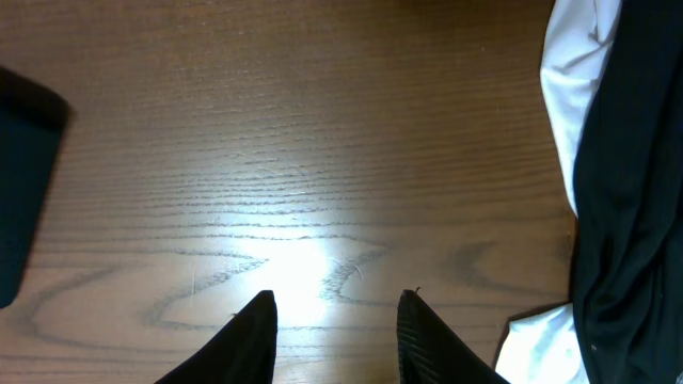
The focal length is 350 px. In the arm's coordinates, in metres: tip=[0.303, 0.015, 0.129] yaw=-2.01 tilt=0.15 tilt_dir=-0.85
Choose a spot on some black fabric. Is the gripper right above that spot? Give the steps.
Black fabric: pixel (34, 111)
Spot straight below the gripper: (327, 181)
Offset right in the picture ≈ -0.178 m
Offset up in the picture ≈ 0.046 m
Picture right, in the arm's axes = (cos(yaw), sin(yaw)) = (cos(-2.01), sin(-2.01)) = (-0.425, -0.905)
Picture up, in the arm's axes = (-sin(yaw), cos(yaw)) = (0.905, -0.425)
Move = offset right × picture right + offset up × picture up = -0.178 × (-0.425, -0.905) + 0.046 × (0.905, -0.425) = (0.117, 0.142) m
New position = tip + move = (0.303, 0.015) + (0.117, 0.142) = (0.420, 0.157) m
Length of the move = √(0.117² + 0.142²) = 0.184 m
Lined up (within 0.02 m)? 0.184 ≥ 0.02, so no
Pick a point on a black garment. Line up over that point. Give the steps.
Black garment: pixel (630, 158)
Spot straight below the gripper: (327, 181)
Offset right in the picture ≈ 0.192 m
Offset up in the picture ≈ 0.017 m
Picture right, in the arm's axes = (cos(yaw), sin(yaw)) = (cos(-2.01), sin(-2.01)) = (-0.425, -0.905)
Picture up, in the arm's axes = (-sin(yaw), cos(yaw)) = (0.905, -0.425)
Move = offset right × picture right + offset up × picture up = 0.192 × (-0.425, -0.905) + 0.017 × (0.905, -0.425) = (-0.066, -0.181) m
New position = tip + move = (0.303, 0.015) + (-0.066, -0.181) = (0.237, -0.166) m
Length of the move = √((-0.066)² + (-0.181)²) = 0.193 m
Already lined up (within 0.02 m)? 0.193 ≥ 0.02, so no
